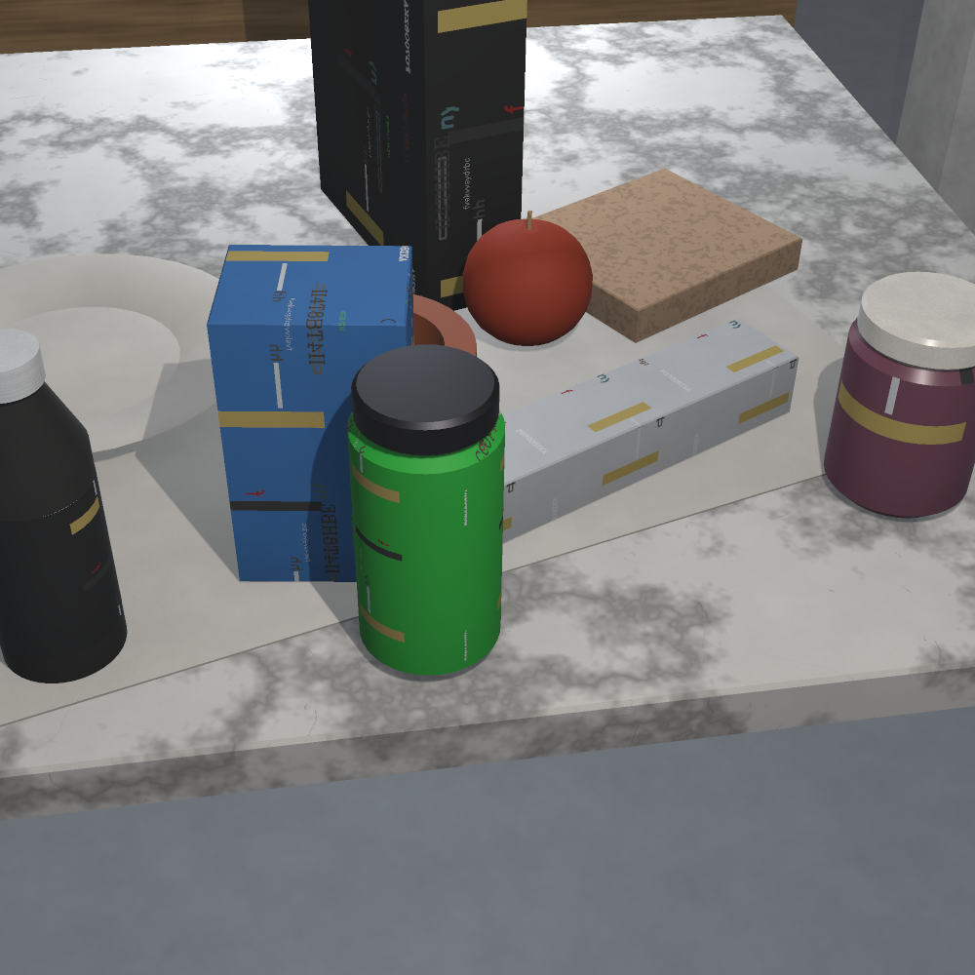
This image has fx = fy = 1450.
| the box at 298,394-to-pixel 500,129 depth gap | 7.4 inches |
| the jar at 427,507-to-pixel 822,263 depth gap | 13.3 inches |
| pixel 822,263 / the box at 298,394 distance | 16.4 inches |
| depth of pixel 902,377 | 24.9 inches |
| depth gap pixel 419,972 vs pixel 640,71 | 14.1 inches |
